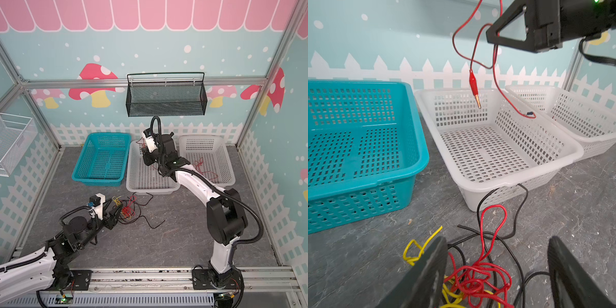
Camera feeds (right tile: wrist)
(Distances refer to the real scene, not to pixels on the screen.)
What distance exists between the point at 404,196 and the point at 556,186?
0.310 m

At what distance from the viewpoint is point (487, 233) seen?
0.286 meters

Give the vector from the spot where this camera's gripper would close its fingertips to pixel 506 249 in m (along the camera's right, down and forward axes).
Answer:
(0.053, 0.091, 0.171)

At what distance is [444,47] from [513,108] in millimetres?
268

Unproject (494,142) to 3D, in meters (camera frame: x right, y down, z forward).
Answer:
(0.094, -0.030, 0.479)

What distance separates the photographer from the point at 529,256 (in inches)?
10.03

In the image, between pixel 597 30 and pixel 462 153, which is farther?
pixel 462 153

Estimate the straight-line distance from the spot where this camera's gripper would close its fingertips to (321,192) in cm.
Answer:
20.2

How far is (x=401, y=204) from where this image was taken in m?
0.307

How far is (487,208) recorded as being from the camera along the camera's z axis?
30.3 cm

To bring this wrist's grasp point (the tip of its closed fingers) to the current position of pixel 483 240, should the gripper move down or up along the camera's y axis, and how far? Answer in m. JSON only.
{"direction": "down", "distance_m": 0.076}

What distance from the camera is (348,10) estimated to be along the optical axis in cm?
43.4

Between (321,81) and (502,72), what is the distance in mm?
506

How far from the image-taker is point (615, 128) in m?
0.436

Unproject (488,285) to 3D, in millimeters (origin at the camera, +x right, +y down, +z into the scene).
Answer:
(36, 163, 231)

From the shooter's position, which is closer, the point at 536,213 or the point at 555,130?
the point at 536,213

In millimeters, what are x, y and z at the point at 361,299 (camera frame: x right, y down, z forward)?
(-111, 156, 232)

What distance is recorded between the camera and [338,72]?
19.35 inches

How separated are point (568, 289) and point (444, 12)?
59.0 centimetres

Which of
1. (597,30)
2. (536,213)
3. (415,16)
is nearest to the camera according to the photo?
(597,30)

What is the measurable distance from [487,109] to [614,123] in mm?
393

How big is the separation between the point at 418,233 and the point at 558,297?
25.3 centimetres

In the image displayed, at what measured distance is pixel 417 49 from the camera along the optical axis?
50.9 centimetres

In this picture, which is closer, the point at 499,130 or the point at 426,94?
the point at 426,94

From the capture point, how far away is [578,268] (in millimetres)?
60

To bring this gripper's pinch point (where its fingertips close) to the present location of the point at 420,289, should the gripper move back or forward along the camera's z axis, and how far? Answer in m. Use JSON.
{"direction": "back", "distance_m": 0.019}

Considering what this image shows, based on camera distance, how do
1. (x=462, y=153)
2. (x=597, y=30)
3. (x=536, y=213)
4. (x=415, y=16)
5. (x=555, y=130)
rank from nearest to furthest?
(x=597, y=30), (x=536, y=213), (x=555, y=130), (x=462, y=153), (x=415, y=16)
